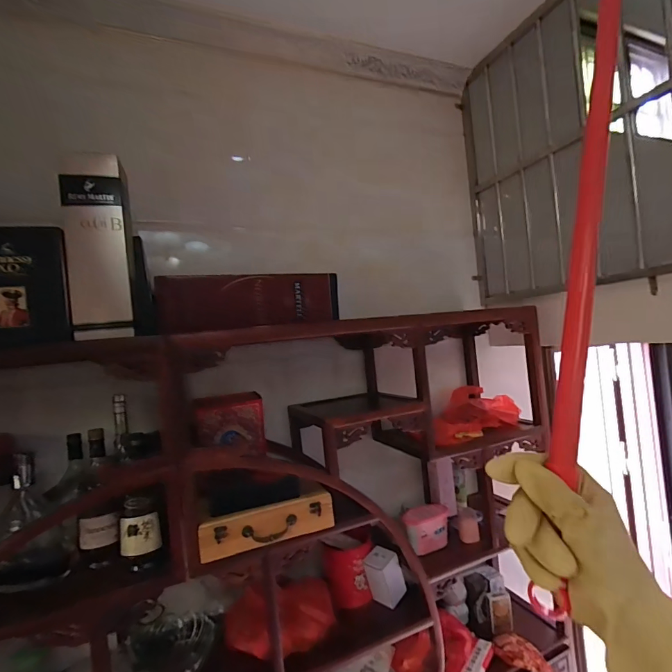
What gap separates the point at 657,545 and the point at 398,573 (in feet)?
6.115

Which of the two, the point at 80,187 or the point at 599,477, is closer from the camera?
the point at 80,187

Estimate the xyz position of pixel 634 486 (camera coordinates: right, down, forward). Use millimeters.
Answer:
(1685, 847, 2206)

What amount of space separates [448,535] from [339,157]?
151.8 cm

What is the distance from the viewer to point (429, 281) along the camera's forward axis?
1872mm

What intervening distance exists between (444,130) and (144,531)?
175.9cm

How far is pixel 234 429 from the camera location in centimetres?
101.4

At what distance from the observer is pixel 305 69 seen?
4.991 feet

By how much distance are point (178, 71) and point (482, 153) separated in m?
1.137

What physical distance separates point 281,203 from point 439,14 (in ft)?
4.632

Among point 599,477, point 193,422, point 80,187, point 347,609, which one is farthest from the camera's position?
point 599,477

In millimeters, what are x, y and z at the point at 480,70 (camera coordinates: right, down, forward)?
(550, -1015, 1496)

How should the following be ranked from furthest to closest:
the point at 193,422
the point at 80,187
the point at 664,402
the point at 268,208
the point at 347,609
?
the point at 664,402
the point at 268,208
the point at 347,609
the point at 193,422
the point at 80,187

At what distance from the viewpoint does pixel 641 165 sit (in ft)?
3.354

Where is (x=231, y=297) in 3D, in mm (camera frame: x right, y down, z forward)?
(-274, -101, 1027)

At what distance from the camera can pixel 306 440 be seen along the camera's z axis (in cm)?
119.8

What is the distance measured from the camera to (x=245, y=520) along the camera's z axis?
2.722 ft

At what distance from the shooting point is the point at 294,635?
98.8 cm

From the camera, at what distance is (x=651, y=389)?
6.526 feet

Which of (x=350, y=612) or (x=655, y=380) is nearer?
(x=350, y=612)

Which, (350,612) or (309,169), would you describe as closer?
(350,612)

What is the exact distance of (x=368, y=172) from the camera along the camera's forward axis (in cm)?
177.4

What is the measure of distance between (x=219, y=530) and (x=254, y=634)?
1.217ft
